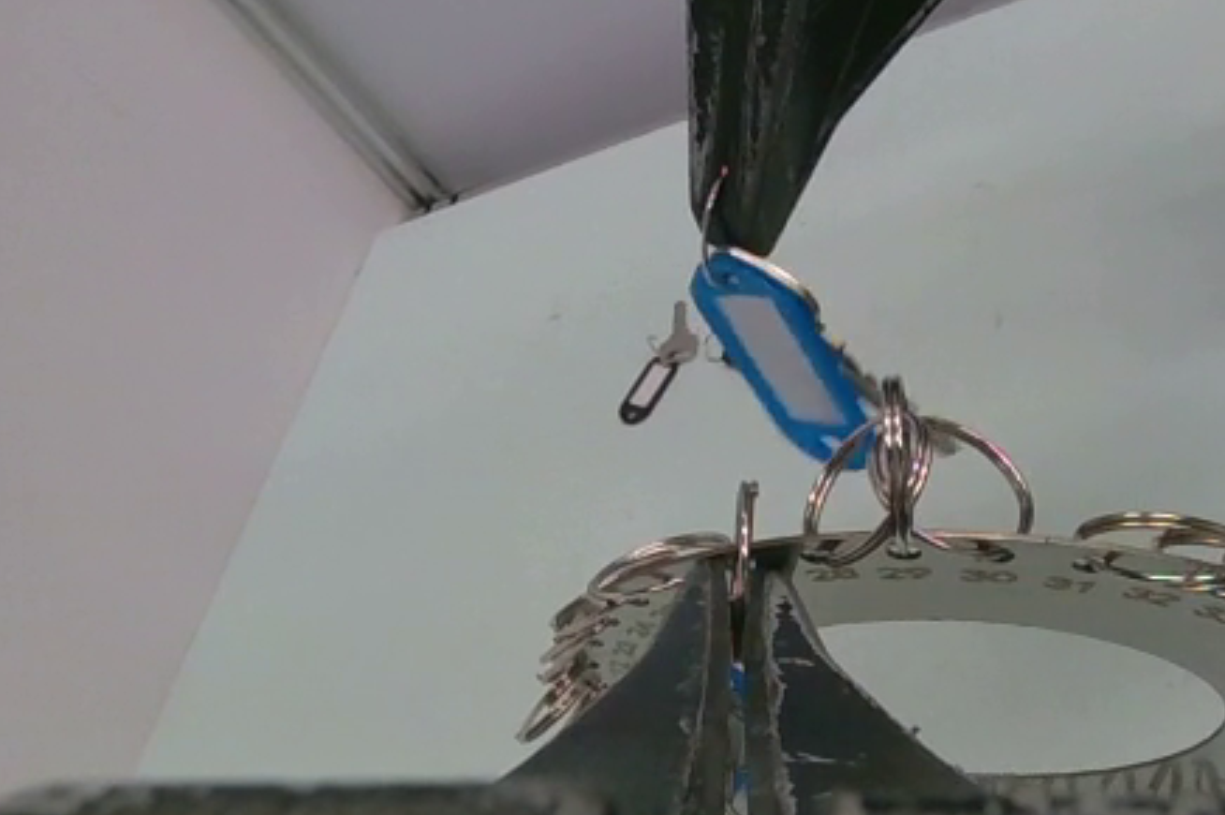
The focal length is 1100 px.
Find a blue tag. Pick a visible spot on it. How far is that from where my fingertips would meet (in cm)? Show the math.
Where the fingertips would meet: at (737, 586), depth ≈ 14.9 cm
Blue tag: at (762, 318), depth ≈ 17.6 cm
Ahead = object depth − fingertip depth = 17.6 − 14.9 = 2.7 cm
Right of the fingertips ≈ 0.4 cm
Down from the fingertips ≈ -4.0 cm
Total distance = √(ahead² + right² + down²) = √(2.7² + 0.4² + (-4.0)²) = 4.8 cm
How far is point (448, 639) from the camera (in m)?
0.588
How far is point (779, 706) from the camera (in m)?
0.095
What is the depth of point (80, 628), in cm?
64.1
